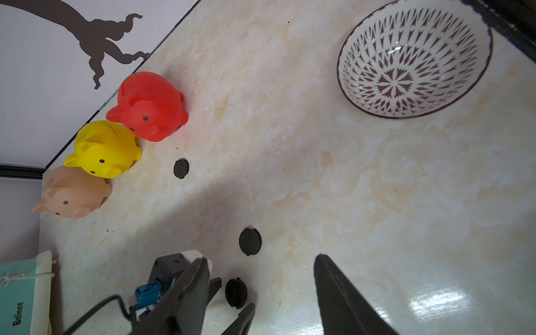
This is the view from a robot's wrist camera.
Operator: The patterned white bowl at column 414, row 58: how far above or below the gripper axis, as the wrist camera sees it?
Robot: Estimate: 0.090 m up.
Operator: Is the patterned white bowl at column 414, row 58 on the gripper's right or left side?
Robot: Should be right.
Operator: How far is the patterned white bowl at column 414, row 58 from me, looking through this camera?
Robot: Close to 0.207 m.
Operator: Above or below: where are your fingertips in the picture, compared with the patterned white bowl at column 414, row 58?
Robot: The fingertips appear below the patterned white bowl at column 414, row 58 in the picture.
